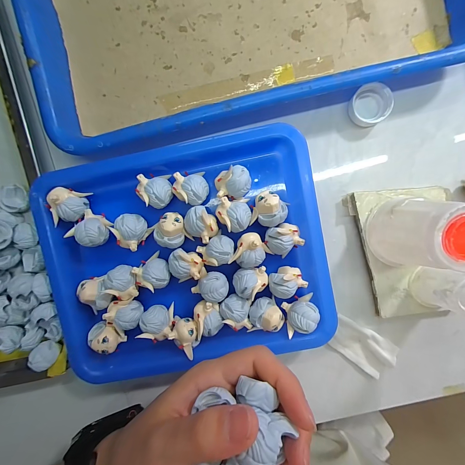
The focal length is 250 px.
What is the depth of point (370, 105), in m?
0.193
